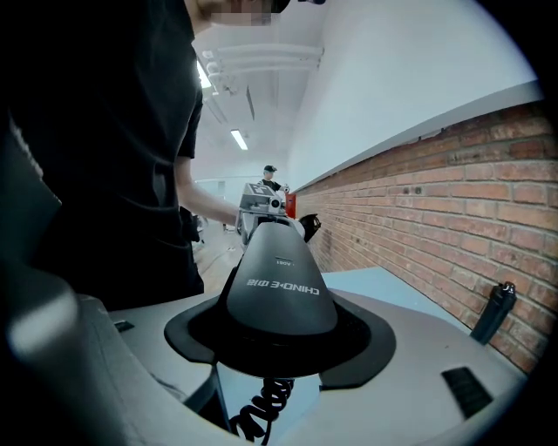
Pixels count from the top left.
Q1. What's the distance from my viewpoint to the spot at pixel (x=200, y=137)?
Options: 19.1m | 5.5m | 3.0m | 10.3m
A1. 3.0m

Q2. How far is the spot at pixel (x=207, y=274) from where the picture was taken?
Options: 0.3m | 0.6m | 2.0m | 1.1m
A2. 2.0m

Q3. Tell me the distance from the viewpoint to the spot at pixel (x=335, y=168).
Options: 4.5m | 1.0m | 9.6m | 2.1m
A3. 1.0m

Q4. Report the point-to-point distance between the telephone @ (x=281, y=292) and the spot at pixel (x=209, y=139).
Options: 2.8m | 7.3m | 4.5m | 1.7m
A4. 4.5m

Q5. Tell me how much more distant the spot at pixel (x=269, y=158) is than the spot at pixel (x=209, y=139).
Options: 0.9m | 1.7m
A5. 0.9m

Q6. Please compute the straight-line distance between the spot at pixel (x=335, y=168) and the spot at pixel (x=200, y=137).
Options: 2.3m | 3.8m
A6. 3.8m

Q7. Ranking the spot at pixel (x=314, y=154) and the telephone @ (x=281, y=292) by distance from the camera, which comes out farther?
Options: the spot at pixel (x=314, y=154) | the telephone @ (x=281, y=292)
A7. the spot at pixel (x=314, y=154)

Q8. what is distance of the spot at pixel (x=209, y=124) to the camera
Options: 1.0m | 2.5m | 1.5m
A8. 2.5m

